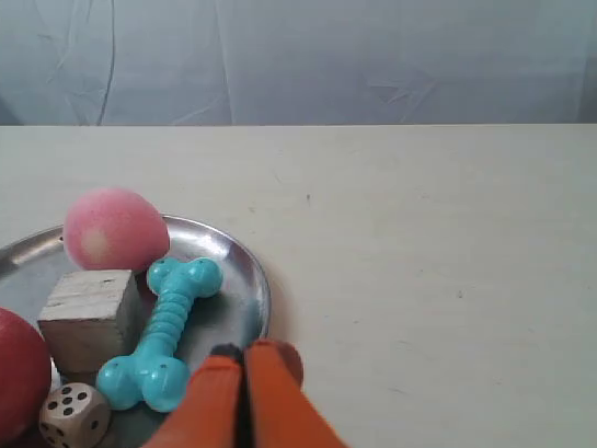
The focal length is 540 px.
(1) if the hand moves 50 cm straight ahead, does it still fall short of the bone at (x=162, y=330)
True or false?
Solution: False
(2) Determine the left-right offset of the bone at (x=162, y=330) from the fingertips. Measure in cm. Number only. Use signs: + is right.
Solution: -5.1
